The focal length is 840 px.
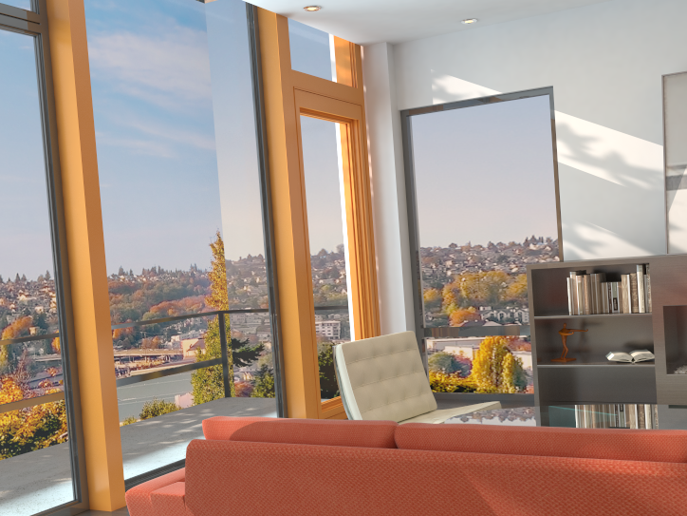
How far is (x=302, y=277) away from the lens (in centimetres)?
642

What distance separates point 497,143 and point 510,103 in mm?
344

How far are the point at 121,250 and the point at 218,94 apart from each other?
4.87 feet

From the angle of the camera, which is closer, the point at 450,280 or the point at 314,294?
the point at 314,294

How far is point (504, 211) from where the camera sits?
23.2 ft

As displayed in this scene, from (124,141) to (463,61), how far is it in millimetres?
3165

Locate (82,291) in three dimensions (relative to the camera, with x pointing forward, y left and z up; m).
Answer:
(4.72, 1.43, -0.19)

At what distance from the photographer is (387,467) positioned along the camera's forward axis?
2.10 m

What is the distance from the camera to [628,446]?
1.87 meters

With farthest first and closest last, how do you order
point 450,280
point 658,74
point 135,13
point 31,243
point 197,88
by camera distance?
point 450,280 > point 658,74 > point 197,88 > point 135,13 > point 31,243

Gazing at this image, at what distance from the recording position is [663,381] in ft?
18.7

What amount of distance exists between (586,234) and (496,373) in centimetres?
144

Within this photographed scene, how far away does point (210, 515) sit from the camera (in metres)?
2.45

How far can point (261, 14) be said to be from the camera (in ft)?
21.1

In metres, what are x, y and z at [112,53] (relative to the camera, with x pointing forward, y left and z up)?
(5.20, 1.38, 1.22)

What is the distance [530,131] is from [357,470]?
17.3ft

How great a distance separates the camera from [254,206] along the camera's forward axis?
630 centimetres

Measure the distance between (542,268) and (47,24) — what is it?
3.63 meters

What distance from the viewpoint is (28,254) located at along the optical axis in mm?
4578

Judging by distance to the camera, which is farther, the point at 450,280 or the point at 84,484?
the point at 450,280

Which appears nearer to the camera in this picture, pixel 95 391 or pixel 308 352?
pixel 95 391

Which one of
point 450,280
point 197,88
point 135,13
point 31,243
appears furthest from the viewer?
point 450,280

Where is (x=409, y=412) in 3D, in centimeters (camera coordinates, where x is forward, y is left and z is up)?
(484, -38, -90)
